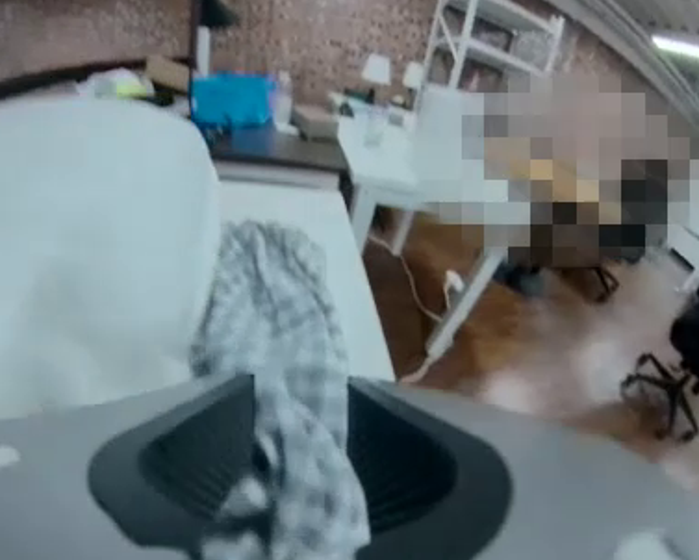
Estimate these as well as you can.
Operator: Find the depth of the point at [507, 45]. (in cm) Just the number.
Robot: 217
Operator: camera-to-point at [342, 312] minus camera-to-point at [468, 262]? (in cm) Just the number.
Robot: -163
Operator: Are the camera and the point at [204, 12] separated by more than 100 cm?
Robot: no
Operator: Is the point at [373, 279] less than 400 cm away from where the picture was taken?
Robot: yes
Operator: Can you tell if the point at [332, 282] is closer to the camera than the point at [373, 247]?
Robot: yes
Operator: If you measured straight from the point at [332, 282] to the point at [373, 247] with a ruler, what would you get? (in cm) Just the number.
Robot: 149
